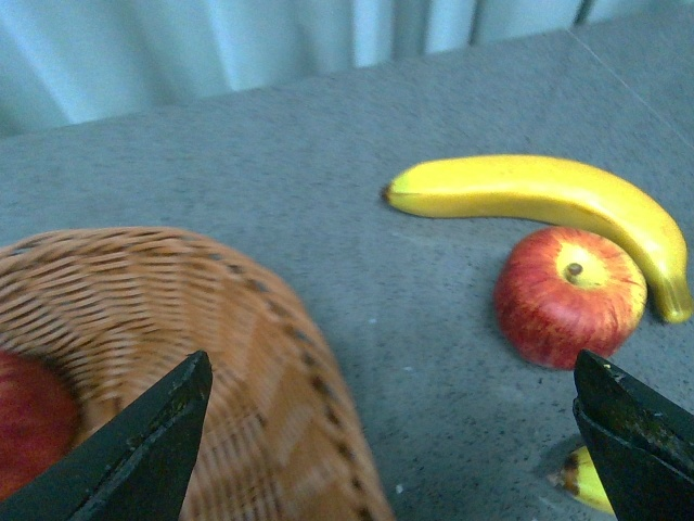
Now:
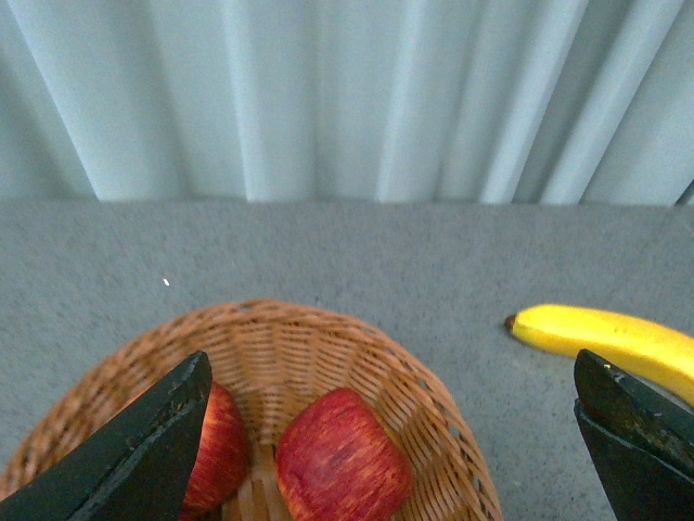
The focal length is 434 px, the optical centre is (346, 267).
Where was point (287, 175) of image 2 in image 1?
[112, 78]
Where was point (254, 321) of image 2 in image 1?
[44, 260]
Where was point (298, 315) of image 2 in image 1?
[98, 240]
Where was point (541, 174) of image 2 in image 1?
[420, 17]
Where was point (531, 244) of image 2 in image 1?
[415, 102]
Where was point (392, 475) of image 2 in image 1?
hidden
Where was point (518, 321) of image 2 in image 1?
[395, 190]
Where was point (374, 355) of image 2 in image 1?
[200, 266]
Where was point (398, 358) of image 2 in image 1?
[227, 264]
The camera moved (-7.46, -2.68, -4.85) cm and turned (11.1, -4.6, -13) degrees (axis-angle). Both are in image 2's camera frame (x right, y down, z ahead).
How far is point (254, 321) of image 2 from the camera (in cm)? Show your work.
Same point in image 1: (44, 260)
Lens distortion: small
With the camera's turn undone = (44, 260) rotated by (-11.1, 4.6, 13) degrees = (92, 281)
Shift in x = 92 − 254 = -162 px
Pixels from centre = 92 − 346 = -254 px
Depth = (focal length × move right − pixels from centre × move ahead) / shift = (434 × (-7.46) − (-254) × (-4.85)) / (-162) = (-3237.64 − 1231.9) / (-162) = -4469.54 / (-162) = 27.6 cm
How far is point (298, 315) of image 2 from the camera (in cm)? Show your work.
Same point in image 1: (98, 240)
Lens distortion: small
With the camera's turn undone = (98, 240) rotated by (-11.1, 4.6, 13) degrees = (146, 274)
Shift in x = 146 − 298 = -152 px
Pixels from centre = 146 − 346 = -200 px
Depth = (focal length × move right − pixels from centre × move ahead) / shift = (434 × (-7.46) − (-200) × (-4.85)) / (-152) = (-3237.64 − 970) / (-152) = -4207.64 / (-152) = 27.7 cm
